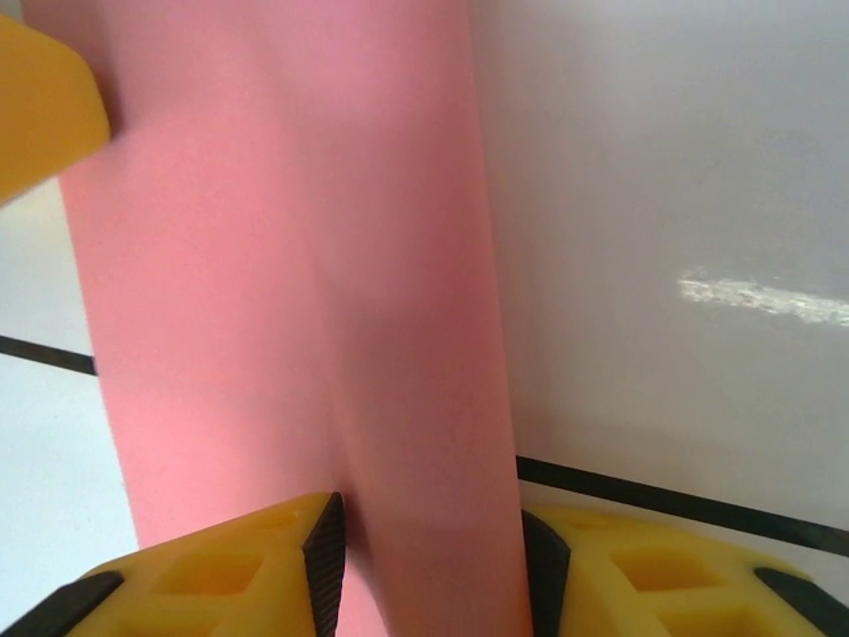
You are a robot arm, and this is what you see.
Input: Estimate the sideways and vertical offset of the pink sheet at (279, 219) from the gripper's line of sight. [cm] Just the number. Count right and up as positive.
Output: [-2.3, 5.2]
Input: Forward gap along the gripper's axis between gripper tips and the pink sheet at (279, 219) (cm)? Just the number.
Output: 0.6
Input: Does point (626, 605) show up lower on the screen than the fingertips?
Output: yes
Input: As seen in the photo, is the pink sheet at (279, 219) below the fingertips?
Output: no
